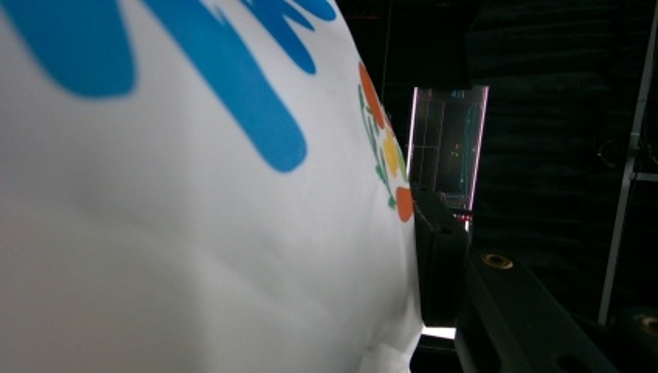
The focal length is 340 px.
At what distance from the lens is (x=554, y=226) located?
4.933 ft

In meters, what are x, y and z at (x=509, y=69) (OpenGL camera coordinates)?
(0.756, 0.487, -1.397)

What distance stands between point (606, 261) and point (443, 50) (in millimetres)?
1196

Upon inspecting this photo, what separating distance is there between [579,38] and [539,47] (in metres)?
0.149

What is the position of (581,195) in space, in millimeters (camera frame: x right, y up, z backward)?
(1099, -38, -1456)

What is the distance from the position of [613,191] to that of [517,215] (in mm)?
386

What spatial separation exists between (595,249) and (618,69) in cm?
76.2

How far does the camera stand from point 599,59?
134.1cm

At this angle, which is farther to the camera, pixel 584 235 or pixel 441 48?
pixel 584 235

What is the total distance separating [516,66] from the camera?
139.1 centimetres

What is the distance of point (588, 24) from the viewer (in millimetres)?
1322

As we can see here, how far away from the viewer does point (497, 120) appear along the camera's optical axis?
1449 millimetres

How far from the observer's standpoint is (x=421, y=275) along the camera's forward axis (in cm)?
8.7

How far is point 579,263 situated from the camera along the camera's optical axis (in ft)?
4.947

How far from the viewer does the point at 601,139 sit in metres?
1.398

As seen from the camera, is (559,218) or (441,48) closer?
(441,48)
